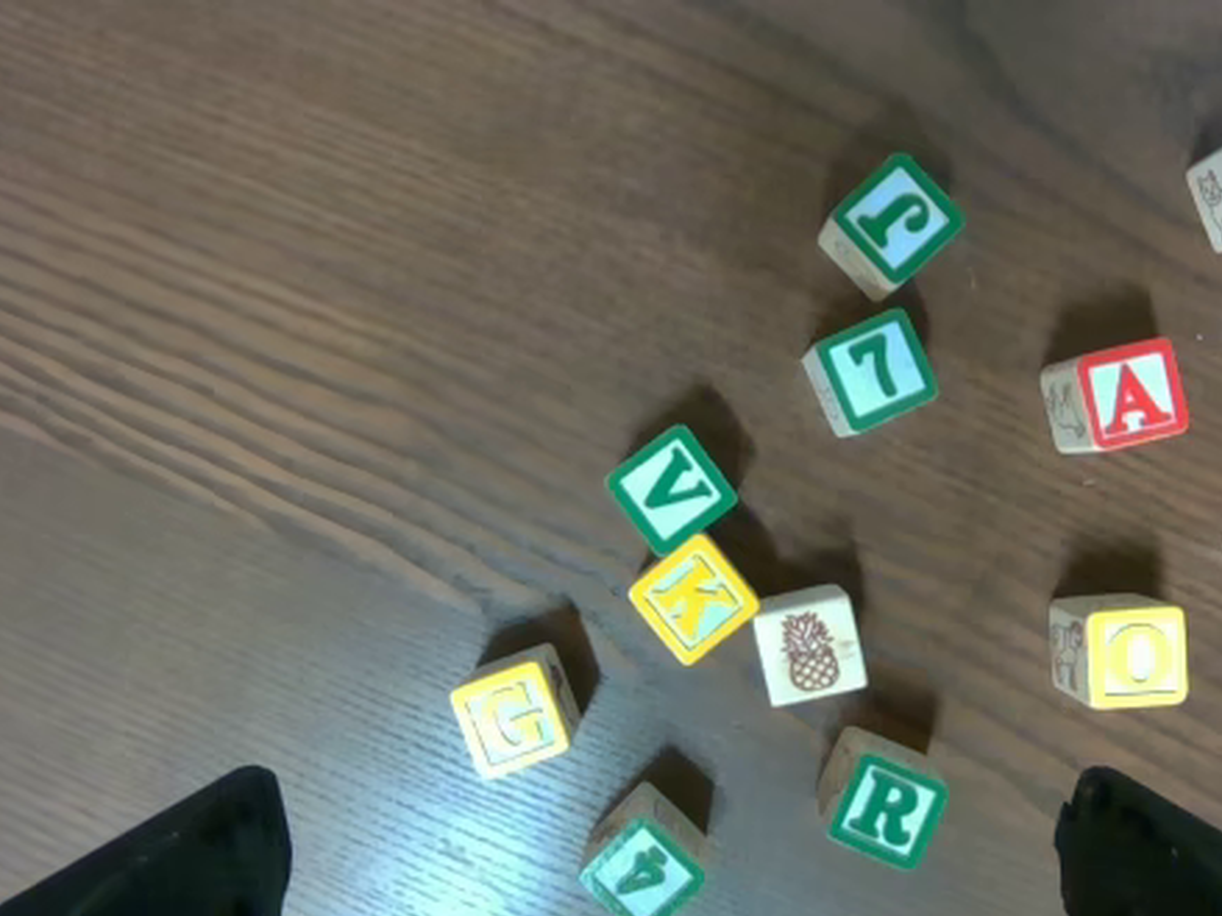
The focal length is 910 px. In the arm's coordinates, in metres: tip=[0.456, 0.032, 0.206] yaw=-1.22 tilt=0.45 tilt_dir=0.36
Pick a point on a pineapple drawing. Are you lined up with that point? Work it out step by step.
Pineapple drawing: at (811, 655)
Going straight down, the gripper lands at: (663, 612)
Gap right in the picture ≈ 0.045 m
Gap up in the picture ≈ -0.013 m
Picture right, in the arm's axes = (cos(yaw), sin(yaw)) = (cos(-1.22), sin(-1.22)) = (0.344, -0.939)
Picture up, in the arm's axes = (-sin(yaw), cos(yaw)) = (0.939, 0.344)
Move = gap right · picture right + gap up · picture up = 0.045 · (0.344, -0.939) + (-0.013) · (0.939, 0.344) = (0.003, -0.047) m
Goal = tip + move = (0.456, 0.032) + (0.003, -0.047) = (0.459, -0.015) m
Length of the move = √(0.003² + (-0.047)²) = 0.047 m
Lined up (within 0.02 m)? 0.047 ≥ 0.02, so no
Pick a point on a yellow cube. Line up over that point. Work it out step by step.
Yellow cube: at (694, 599)
Going straight down, the gripper lands at: (663, 612)
Gap right in the picture ≈ 0.010 m
Gap up in the picture ≈ 0.004 m
Picture right, in the arm's axes = (cos(yaw), sin(yaw)) = (cos(-1.22), sin(-1.22)) = (0.344, -0.939)
Picture up, in the arm's axes = (-sin(yaw), cos(yaw)) = (0.939, 0.344)
Move = gap right · picture right + gap up · picture up = 0.010 · (0.344, -0.939) + 0.004 · (0.939, 0.344) = (0.007, -0.008) m
Goal = tip + move = (0.456, 0.032) + (0.007, -0.008) = (0.463, 0.024) m
Length of the move = √(0.007² + (-0.008)²) = 0.011 m
Lined up before moving (within 0.02 m)? 0.011 < 0.02, so yes
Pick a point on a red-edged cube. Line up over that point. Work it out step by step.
Red-edged cube: at (1114, 391)
Going straight down, the gripper lands at: (663, 612)
Gap right in the picture ≈ 0.136 m
Gap up in the picture ≈ 0.069 m
Picture right, in the arm's axes = (cos(yaw), sin(yaw)) = (cos(-1.22), sin(-1.22)) = (0.344, -0.939)
Picture up, in the arm's axes = (-sin(yaw), cos(yaw)) = (0.939, 0.344)
Move = gap right · picture right + gap up · picture up = 0.136 · (0.344, -0.939) + 0.069 · (0.939, 0.344) = (0.112, -0.104) m
Goal = tip + move = (0.456, 0.032) + (0.112, -0.104) = (0.568, -0.072) m
Length of the move = √(0.112² + (-0.104)²) = 0.153 m
Lined up before moving (within 0.02 m)? 0.153 ≥ 0.02, so no
